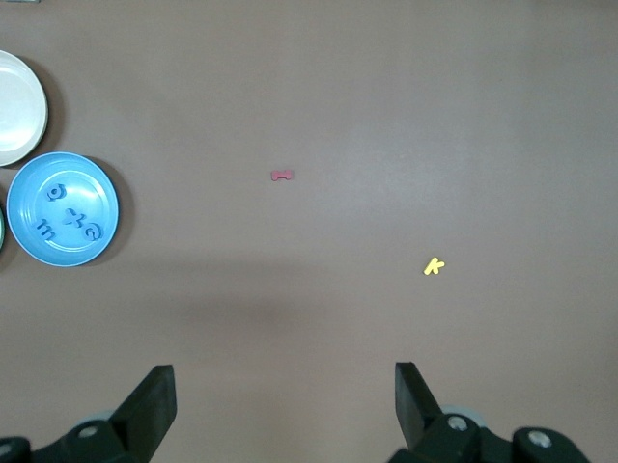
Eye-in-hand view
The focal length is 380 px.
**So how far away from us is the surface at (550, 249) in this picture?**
Roughly 63.5 centimeters from the viewpoint.

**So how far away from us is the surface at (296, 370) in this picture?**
Roughly 66.8 centimeters from the viewpoint.

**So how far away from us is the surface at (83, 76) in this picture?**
Roughly 65.4 centimeters from the viewpoint.

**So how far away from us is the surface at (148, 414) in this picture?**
Roughly 12.3 centimeters from the viewpoint.

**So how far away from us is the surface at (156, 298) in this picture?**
Roughly 67.2 centimeters from the viewpoint.

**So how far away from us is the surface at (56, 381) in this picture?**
Roughly 69.0 centimeters from the viewpoint.

